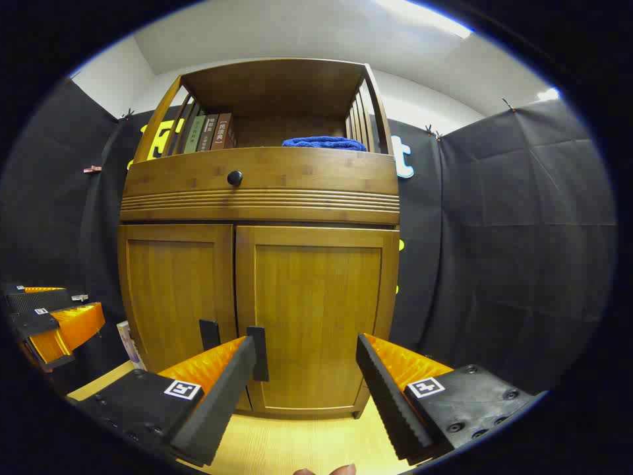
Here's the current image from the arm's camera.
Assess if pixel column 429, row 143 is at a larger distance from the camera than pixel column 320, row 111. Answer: yep
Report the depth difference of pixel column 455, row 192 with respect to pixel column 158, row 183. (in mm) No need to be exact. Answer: 721 mm
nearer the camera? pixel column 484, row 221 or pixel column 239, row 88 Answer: pixel column 239, row 88
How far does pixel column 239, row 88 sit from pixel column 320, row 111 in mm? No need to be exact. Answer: 356 mm
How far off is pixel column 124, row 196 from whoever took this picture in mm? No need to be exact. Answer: 310 mm
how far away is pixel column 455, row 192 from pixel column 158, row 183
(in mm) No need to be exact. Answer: 1371 mm
